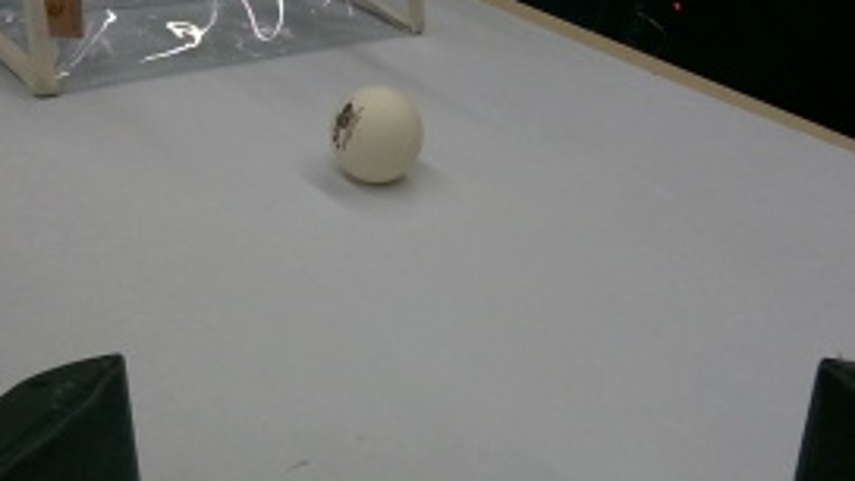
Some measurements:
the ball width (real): 1.5 inches
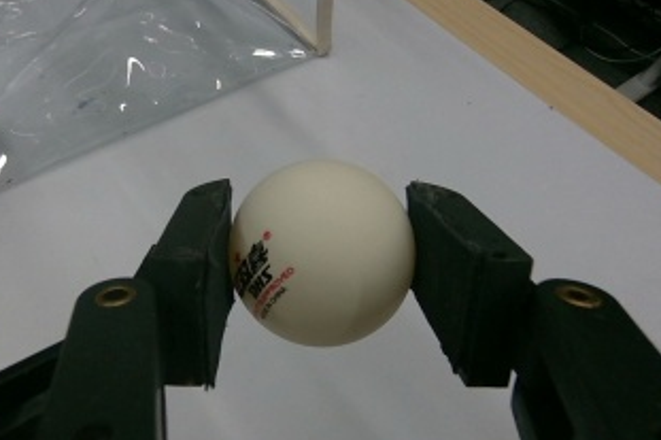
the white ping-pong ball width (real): 1.3 inches
